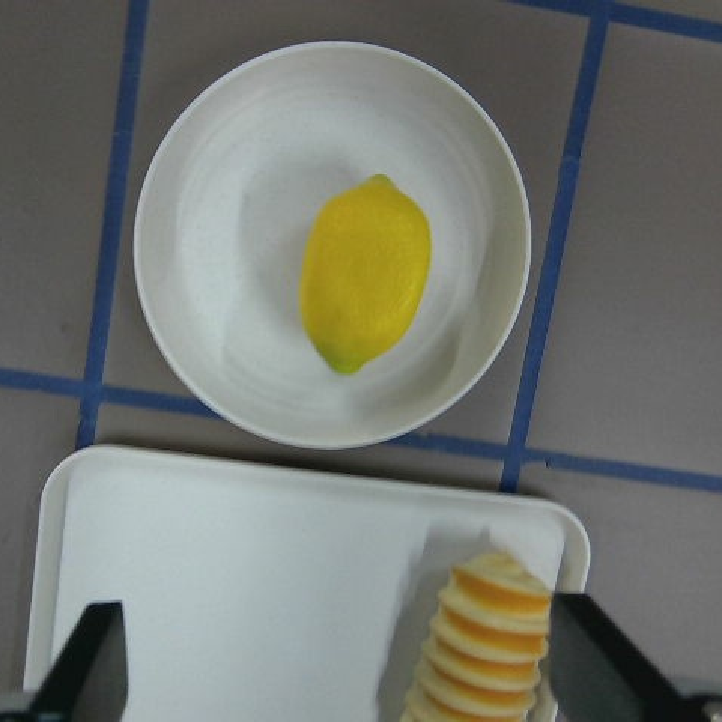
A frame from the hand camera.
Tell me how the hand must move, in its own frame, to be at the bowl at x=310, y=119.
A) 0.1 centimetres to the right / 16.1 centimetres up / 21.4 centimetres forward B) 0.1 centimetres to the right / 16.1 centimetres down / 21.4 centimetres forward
A
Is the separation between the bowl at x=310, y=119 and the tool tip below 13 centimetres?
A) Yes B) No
B
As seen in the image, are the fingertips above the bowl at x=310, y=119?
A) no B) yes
A
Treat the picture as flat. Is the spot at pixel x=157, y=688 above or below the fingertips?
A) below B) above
A
